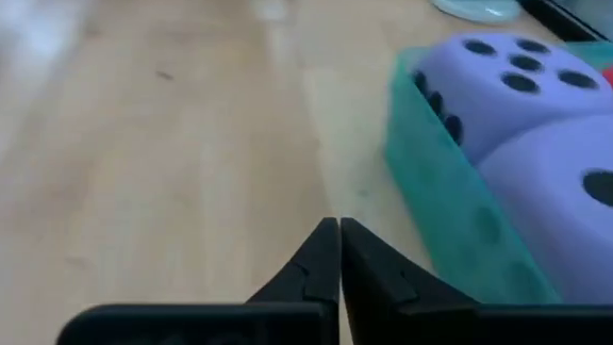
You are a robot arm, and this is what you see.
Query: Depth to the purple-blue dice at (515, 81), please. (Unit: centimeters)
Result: Its depth is about 18.2 centimetres.
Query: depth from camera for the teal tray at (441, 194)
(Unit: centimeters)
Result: I'd estimate 18.5 centimetres.
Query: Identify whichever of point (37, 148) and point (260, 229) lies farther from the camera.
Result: I think point (37, 148).
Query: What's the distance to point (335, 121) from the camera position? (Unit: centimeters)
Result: Estimated at 27.3 centimetres.
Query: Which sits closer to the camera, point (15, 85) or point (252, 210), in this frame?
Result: Looks like point (252, 210).
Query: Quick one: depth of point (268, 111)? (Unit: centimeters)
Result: Point (268, 111) sits about 27.8 centimetres away.
